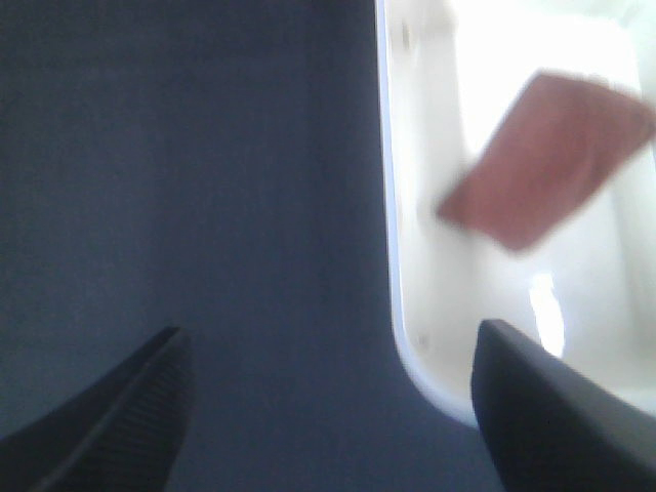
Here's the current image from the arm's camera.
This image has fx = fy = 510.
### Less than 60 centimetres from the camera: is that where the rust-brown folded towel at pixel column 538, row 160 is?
yes

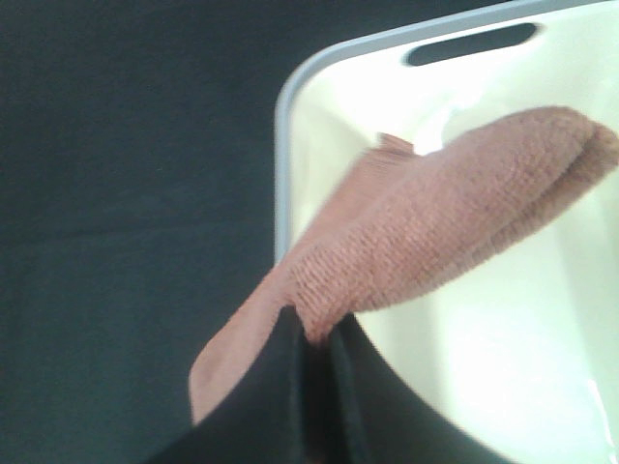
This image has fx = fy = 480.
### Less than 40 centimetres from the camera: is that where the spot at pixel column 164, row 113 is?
no

